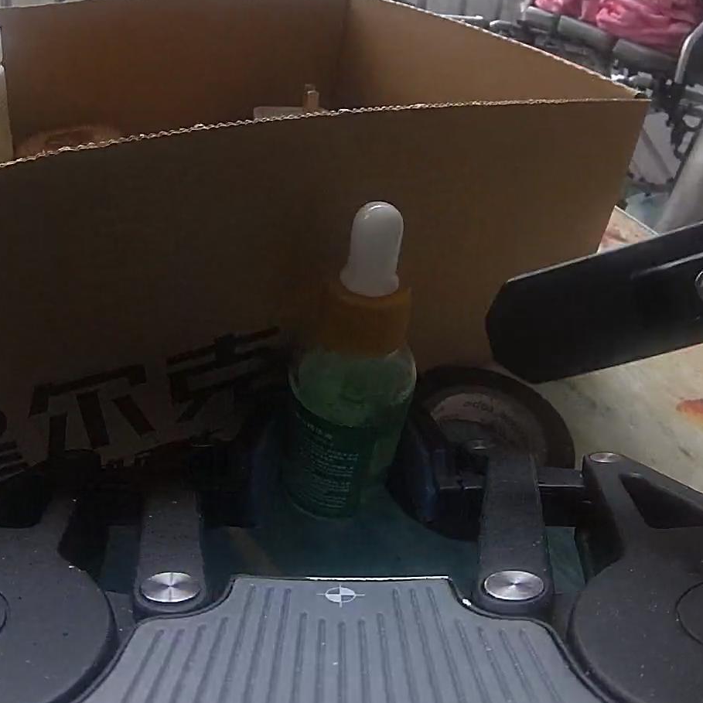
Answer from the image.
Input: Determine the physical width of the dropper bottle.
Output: Roughly 1.0 in.
